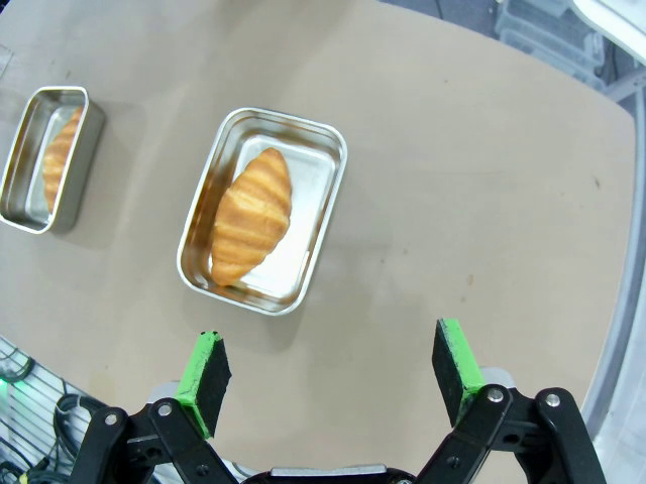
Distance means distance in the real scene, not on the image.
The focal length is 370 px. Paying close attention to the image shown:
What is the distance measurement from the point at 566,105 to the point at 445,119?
0.606 ft

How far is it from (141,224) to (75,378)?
23.0cm

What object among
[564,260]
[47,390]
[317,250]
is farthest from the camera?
[47,390]

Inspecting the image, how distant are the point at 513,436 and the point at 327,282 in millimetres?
298

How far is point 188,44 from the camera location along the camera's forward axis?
1.304ft

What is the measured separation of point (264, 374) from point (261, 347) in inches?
1.21

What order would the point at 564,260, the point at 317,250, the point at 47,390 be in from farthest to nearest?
the point at 47,390 > the point at 564,260 > the point at 317,250

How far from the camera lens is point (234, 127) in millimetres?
344

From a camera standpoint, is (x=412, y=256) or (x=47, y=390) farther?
(x=47, y=390)

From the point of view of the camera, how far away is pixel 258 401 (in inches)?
14.85

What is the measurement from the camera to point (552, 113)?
380mm

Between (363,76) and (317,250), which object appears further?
(363,76)

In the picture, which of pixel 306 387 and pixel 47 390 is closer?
pixel 306 387

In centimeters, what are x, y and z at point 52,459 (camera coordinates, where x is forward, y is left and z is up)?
(123.6, 133.7, -103.9)

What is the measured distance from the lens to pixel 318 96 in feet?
1.275

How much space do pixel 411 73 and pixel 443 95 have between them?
1.80 inches

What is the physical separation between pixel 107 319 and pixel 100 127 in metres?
0.242

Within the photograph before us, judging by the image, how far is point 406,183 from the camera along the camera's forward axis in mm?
382

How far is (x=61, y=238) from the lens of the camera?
393 mm

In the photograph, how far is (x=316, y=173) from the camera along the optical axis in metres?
0.383

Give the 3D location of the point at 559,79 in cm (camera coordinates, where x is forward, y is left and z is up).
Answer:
(38.3, -31.7, 22.9)

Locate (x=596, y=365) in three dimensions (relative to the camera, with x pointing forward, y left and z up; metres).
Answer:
(0.364, -0.352, -0.150)

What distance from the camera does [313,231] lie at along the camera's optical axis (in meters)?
0.379
